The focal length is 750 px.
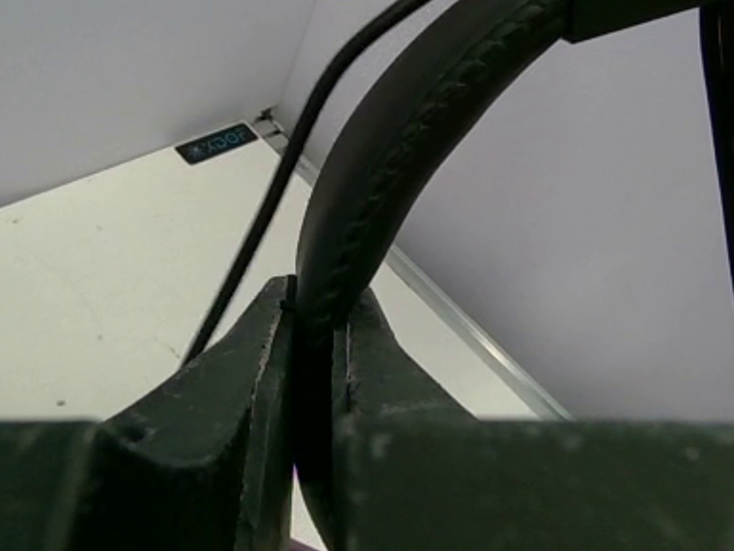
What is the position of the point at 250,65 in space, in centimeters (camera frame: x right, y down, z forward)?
(-14.0, -25.2, 88.0)

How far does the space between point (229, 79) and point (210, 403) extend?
2.732ft

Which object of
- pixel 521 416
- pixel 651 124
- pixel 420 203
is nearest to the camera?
pixel 651 124

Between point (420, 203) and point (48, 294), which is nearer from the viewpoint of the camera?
point (48, 294)

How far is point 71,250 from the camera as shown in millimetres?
740

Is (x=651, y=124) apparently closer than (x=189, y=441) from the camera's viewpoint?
No

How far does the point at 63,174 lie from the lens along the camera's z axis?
781 mm

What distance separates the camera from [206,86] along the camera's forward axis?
0.85 m

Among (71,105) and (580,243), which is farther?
(580,243)

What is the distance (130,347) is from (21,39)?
0.29 m

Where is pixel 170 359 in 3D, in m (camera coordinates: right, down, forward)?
(-0.185, 0.078, 0.708)

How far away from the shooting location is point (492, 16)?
11.0cm

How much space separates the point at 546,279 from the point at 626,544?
0.82 metres

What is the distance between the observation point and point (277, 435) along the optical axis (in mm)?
94

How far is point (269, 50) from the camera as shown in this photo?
88.6 cm

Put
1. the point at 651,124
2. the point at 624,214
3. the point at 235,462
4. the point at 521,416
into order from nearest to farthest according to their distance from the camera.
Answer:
1. the point at 235,462
2. the point at 651,124
3. the point at 624,214
4. the point at 521,416

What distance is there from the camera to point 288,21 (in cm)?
86.7

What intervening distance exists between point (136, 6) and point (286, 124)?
0.34 m

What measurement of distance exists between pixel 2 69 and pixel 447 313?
527 millimetres

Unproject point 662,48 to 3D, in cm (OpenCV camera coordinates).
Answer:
(26.1, -20.1, 65.0)

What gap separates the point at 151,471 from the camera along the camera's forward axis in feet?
0.14

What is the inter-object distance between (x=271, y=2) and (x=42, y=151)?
29.6 centimetres

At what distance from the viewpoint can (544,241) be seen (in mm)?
815
